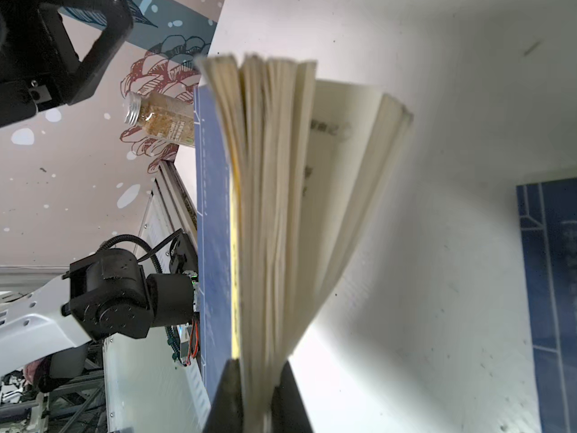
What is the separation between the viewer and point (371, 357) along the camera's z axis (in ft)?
0.722

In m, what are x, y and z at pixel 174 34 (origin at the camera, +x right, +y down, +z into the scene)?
(-0.202, -0.301, 0.502)

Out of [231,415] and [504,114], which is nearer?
[231,415]

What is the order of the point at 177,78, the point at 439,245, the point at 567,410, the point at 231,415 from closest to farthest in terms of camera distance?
the point at 231,415
the point at 567,410
the point at 439,245
the point at 177,78

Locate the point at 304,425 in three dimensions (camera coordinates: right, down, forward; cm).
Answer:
(0.3, 4.3, 7.1)

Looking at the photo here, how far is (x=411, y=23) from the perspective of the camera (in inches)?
8.54

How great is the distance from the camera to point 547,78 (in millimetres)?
162

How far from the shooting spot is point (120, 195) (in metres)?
0.608

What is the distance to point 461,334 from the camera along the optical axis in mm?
182

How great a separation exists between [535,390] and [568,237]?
6.8 cm

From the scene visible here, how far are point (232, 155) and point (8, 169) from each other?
62.7 cm

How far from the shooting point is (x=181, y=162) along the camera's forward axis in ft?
1.724

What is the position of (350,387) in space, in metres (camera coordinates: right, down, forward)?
(0.042, 0.114, 0.231)

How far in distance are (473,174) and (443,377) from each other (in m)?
0.108

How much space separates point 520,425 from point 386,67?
0.210m

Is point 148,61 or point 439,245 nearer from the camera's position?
point 439,245

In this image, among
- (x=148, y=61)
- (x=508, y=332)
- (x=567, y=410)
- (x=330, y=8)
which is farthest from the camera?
(x=148, y=61)

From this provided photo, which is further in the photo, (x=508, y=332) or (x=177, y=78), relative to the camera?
(x=177, y=78)

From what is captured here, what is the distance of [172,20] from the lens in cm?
48.9

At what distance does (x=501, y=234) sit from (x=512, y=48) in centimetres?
9.4

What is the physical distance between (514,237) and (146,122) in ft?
1.351

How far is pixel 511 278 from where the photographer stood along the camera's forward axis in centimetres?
16.7

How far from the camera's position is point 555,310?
147mm
